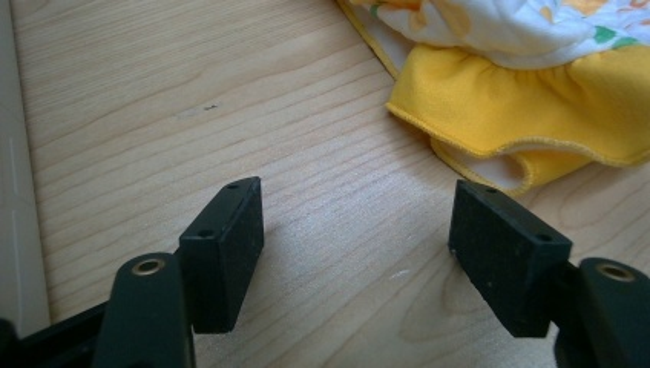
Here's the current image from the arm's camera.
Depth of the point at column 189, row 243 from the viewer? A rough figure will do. 0.06 m.
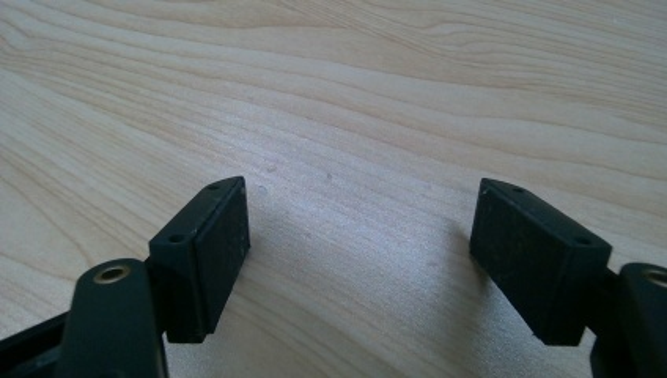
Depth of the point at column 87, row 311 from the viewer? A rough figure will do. 0.05 m.
